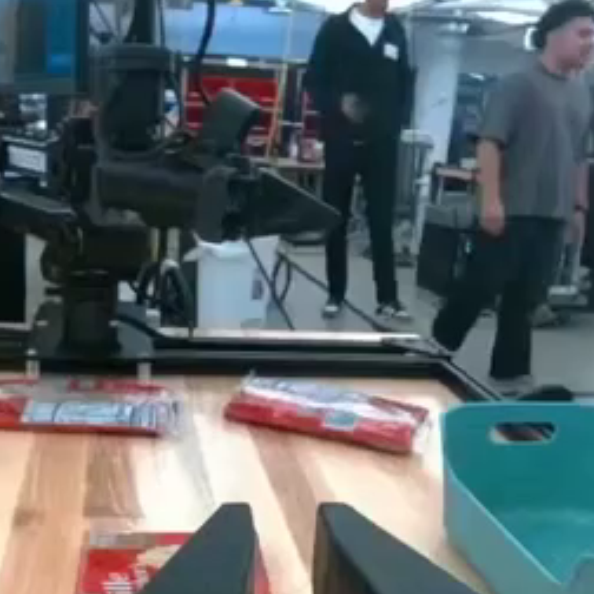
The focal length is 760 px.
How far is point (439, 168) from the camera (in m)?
5.364
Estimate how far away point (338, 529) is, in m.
0.094
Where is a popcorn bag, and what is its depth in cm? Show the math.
Location: (300, 406)
Edge pixels: (237, 394), (420, 431)
Size in pixels = √((420 − 237)² + (431 − 394)²) = 187 px
True size ≈ 16.3 cm
Distance from the camera = focal length × true size / size in pixels = 760 × 16.3 / 187 = 66.2 cm
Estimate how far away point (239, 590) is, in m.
0.077
